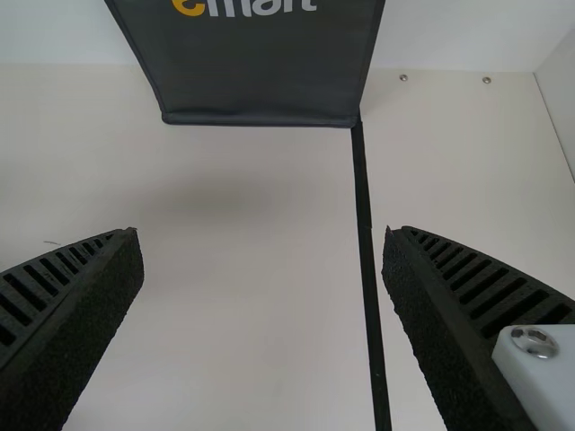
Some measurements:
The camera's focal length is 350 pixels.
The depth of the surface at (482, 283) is 0.082 metres.
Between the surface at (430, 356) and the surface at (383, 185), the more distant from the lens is the surface at (383, 185).
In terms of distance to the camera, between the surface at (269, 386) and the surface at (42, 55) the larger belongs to the surface at (42, 55).
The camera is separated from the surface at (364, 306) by 0.426 metres.
